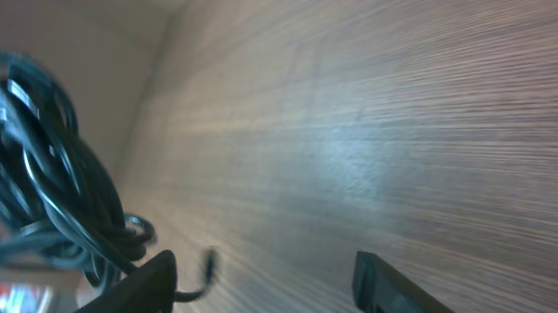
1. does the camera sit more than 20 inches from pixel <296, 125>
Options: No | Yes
No
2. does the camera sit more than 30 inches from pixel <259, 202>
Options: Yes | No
No
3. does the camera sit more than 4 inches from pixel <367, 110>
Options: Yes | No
Yes
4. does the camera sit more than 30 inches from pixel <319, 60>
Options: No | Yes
No
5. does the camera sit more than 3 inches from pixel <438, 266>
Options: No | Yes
Yes
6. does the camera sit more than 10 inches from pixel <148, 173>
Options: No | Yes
Yes
